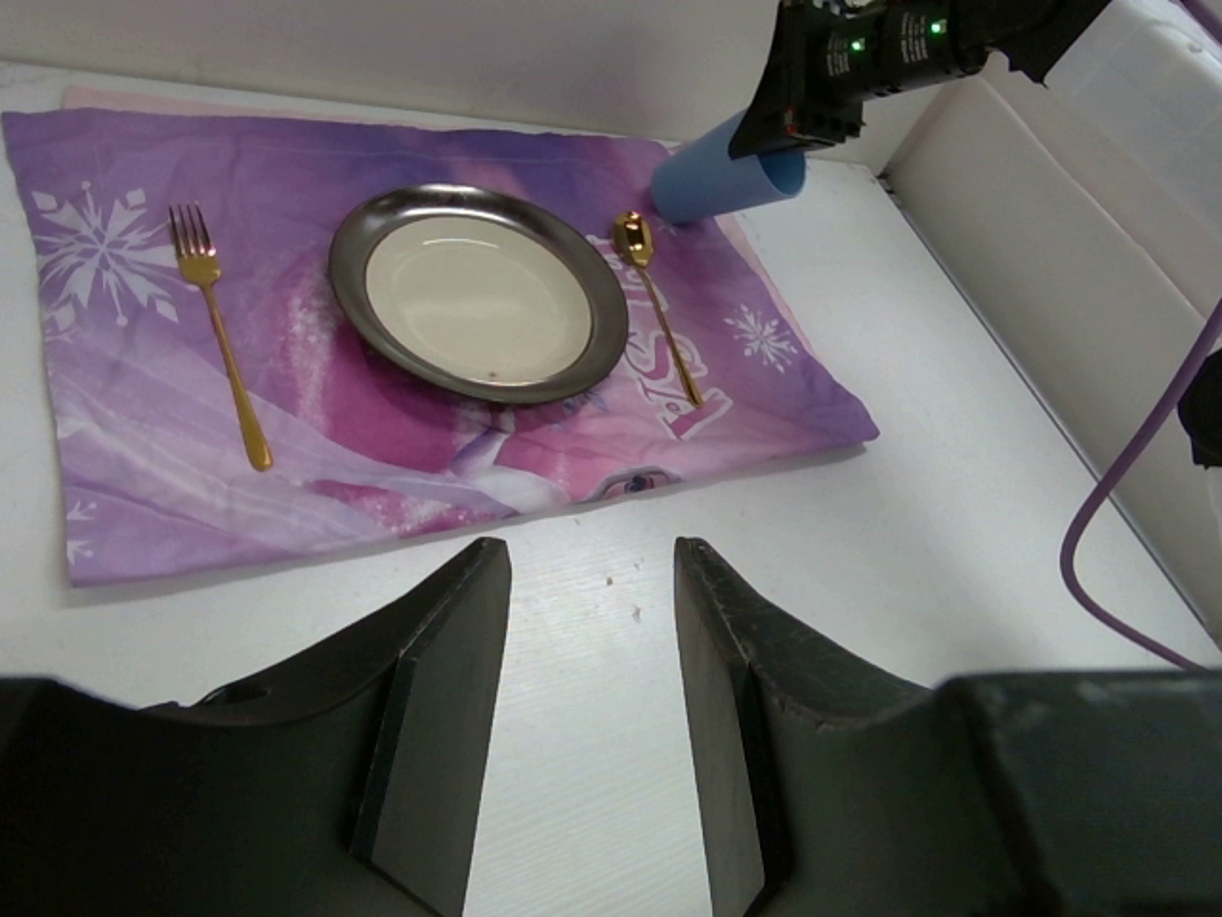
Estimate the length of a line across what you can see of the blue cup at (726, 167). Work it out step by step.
Physical span ≈ 7.0 cm
Opposite edges: (717, 128), (736, 210)
Span in the image = √((736 - 717)² + (210 - 128)²) = 84 px
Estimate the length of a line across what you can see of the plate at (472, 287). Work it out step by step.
Physical span ≈ 22.1 cm
Opposite edges: (332, 243), (625, 341)
Span in the image = √((625 - 332)² + (341 - 243)²) = 309 px
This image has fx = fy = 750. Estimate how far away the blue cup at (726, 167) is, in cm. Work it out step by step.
Depth = focal length × physical span / span in the image = 750 × 7.0 / 84 = 62.5 cm
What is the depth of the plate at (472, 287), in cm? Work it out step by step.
Depth = focal length × physical span / span in the image = 750 × 22.1 / 309 = 53.6 cm
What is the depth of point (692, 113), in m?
0.80
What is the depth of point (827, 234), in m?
0.83
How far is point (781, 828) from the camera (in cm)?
6.1
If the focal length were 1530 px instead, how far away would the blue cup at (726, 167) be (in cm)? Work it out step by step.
Depth = focal length × physical span / span in the image = 1530 × 7.0 / 84 = 127.5 cm
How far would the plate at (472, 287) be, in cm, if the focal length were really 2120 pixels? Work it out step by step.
Depth = focal length × physical span / span in the image = 2120 × 22.1 / 309 = 151.6 cm
